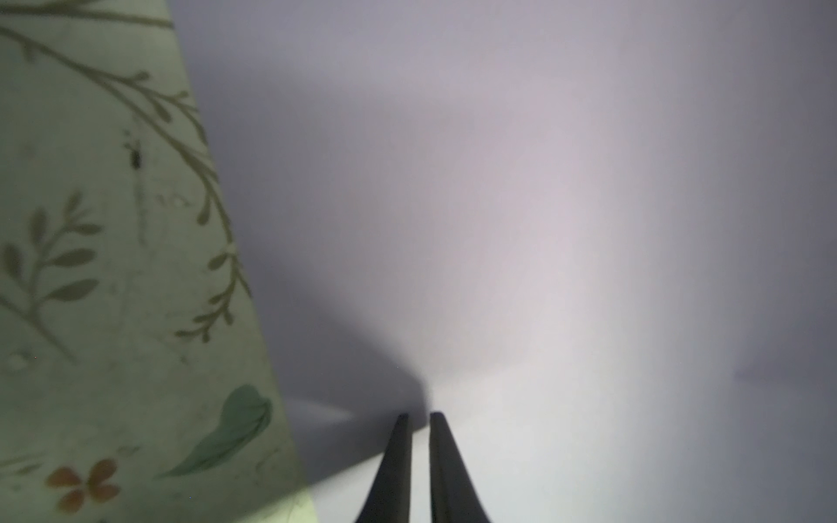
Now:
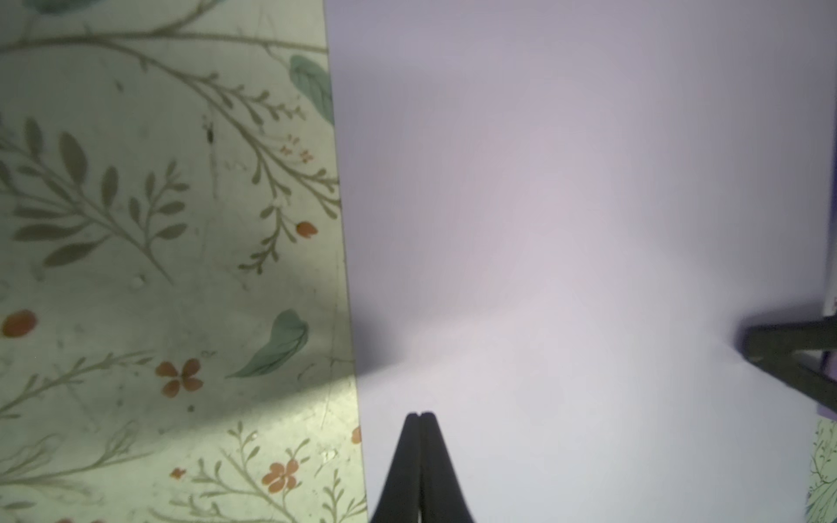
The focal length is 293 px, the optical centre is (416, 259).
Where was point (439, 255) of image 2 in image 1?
[439, 310]
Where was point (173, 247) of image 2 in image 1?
[75, 312]
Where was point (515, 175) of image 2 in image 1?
[532, 216]
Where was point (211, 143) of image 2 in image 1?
[137, 168]
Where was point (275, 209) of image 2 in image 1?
[229, 257]
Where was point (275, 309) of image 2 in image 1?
[227, 386]
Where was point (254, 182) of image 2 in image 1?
[200, 222]
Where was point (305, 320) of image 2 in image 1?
[267, 396]
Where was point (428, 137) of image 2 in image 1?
[432, 169]
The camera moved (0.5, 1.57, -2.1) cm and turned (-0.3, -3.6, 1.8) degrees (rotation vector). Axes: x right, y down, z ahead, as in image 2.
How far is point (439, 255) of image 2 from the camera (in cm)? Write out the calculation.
Match in image 1: (439, 310)
Lens distortion: small
Corrected for the turn = (439, 310) rotated by (0.3, 3.6, -1.8) degrees = (459, 308)
Disparity in y = 308 - 255 = 53 px
Pixels from centre = 308 - 259 = 49 px
Depth = (focal length * move down - pixels from centre * move ahead) / disparity = (293 * 1.57 - 49 * (-2.1)) / 53 = (460.01 - (-102.9)) / 53 = 562.91 / 53 = 10.6 cm
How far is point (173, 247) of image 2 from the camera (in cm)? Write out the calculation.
Match in image 1: (75, 312)
Lens distortion: small
Corrected for the turn = (75, 312) rotated by (0.3, 3.6, -1.8) degrees = (117, 317)
Disparity in y = 317 - 247 = 70 px
Pixels from centre = 317 - 259 = 58 px
Depth = (focal length * move down - pixels from centre * move ahead) / disparity = (293 * 1.57 - 58 * (-2.1)) / 70 = (460.01 - (-121.8)) / 70 = 581.81 / 70 = 8.3 cm
